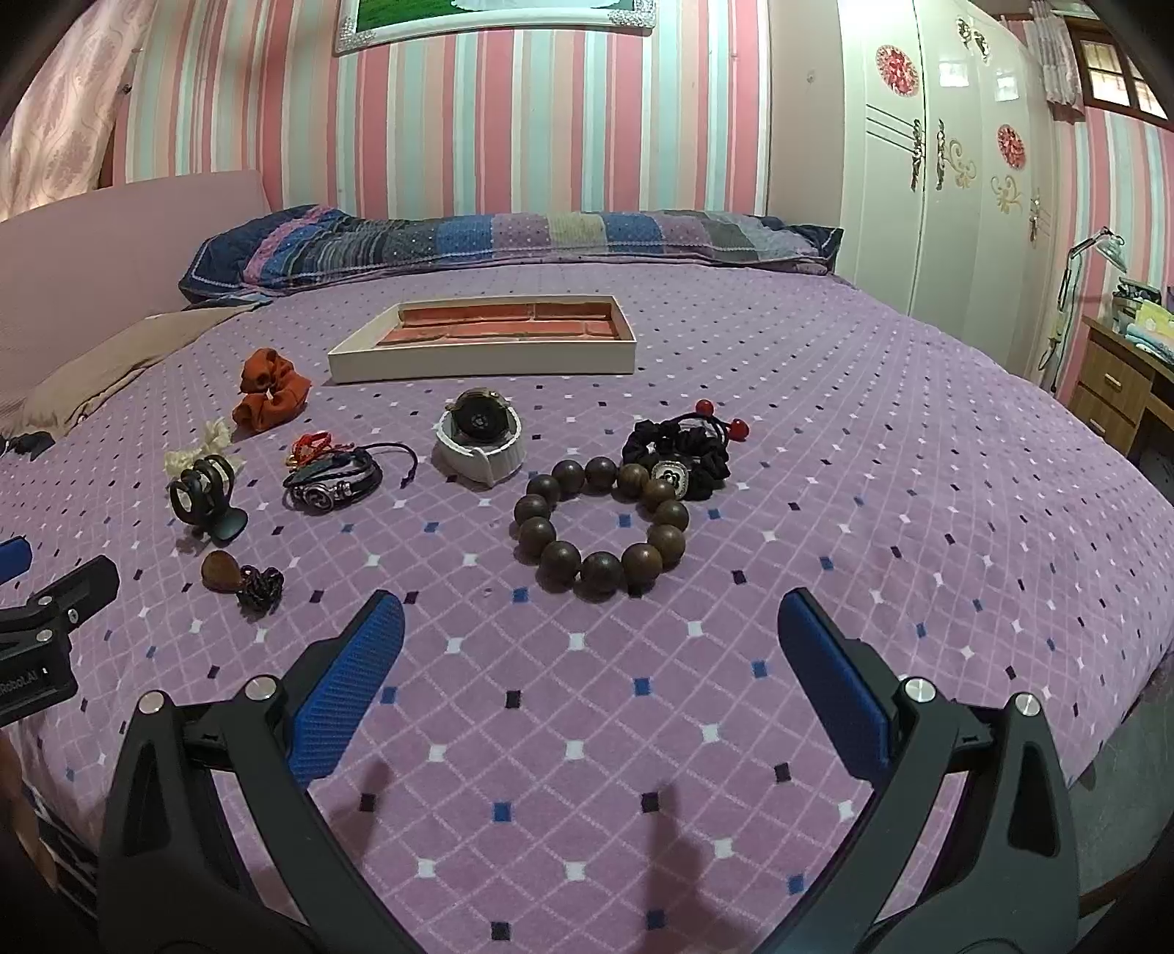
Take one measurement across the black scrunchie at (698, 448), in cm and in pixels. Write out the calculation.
Actual span ~ 7.0 cm
Opposite edges: (637, 422), (729, 474)
Span in pixels = sqrt((729 - 637)**2 + (474 - 422)**2) = 106 px
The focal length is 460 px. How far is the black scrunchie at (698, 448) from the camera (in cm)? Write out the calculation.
Distance = focal length * actual span / span in pixels = 460 * 7.0 / 106 = 30.4 cm
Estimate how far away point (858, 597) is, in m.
0.199
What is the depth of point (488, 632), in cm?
18.9
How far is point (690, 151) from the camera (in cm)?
156.6
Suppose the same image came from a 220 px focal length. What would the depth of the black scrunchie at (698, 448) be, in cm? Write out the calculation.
Distance = focal length * actual span / span in pixels = 220 * 7.0 / 106 = 14.5 cm
